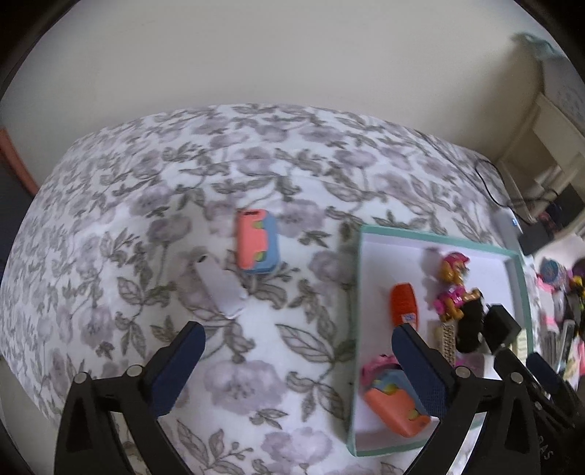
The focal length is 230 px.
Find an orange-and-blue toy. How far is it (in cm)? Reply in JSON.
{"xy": [397, 409], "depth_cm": 14.2}
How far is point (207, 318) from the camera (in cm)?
20.9
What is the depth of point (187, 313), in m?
0.209
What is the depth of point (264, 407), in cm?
17.4
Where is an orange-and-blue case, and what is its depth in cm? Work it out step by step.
Location: (256, 247)
Opposite edges: (236, 242), (278, 241)
Size in the image = √((278 − 236)² + (242 − 241)²) = 42 px
True size ≈ 4.3 cm
Depth = focal length × true size / size in the image = 230 × 4.3 / 42 = 23.5 cm
